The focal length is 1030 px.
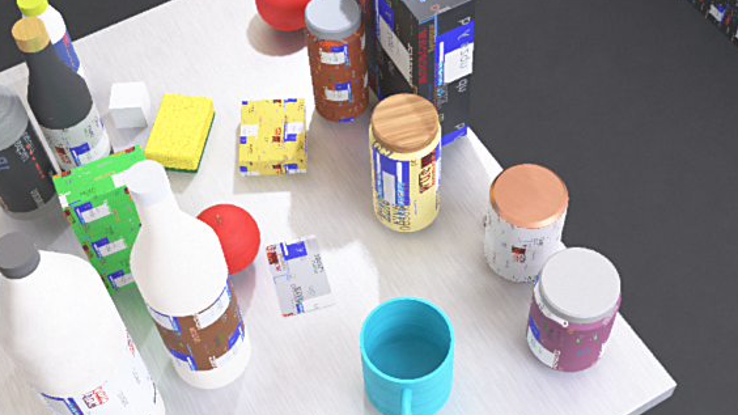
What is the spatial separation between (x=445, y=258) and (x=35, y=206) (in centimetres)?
43.8

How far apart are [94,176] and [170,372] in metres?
0.209

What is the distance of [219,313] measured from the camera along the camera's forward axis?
35.33 inches

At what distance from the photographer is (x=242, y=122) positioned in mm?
1140

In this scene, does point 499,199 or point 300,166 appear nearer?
point 499,199

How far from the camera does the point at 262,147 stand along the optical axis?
1.120m

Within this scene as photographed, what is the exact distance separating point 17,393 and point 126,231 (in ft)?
0.627

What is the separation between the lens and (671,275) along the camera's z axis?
1975 mm

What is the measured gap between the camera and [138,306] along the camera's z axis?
104.9cm

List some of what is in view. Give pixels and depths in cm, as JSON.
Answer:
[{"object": "jar", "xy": [336, 56], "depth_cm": 106.8}, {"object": "bottle", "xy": [73, 350], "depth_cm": 77.6}, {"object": "sponge", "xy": [181, 132], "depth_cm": 113.1}]

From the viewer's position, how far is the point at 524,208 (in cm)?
96.3

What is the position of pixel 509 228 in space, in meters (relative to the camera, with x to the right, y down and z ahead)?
(0.131, 0.019, 0.967)

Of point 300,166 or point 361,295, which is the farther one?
point 300,166

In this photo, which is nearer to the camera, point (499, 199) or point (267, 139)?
point (499, 199)

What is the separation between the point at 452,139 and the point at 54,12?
1.525ft

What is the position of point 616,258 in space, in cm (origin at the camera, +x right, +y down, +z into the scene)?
(47.8, 9.8, 200.0)

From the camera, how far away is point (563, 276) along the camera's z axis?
3.013 feet

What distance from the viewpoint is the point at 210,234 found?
85.7 centimetres
